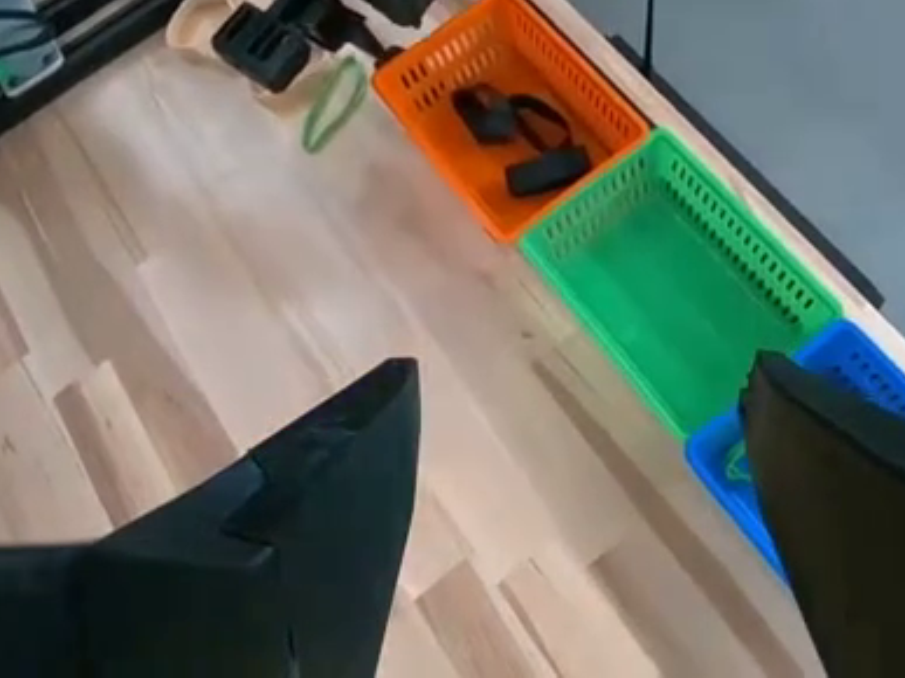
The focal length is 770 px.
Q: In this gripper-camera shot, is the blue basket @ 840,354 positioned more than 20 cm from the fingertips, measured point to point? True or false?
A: true
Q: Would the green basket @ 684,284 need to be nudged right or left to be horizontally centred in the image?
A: left
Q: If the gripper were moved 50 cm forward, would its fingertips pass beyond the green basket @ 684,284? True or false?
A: true
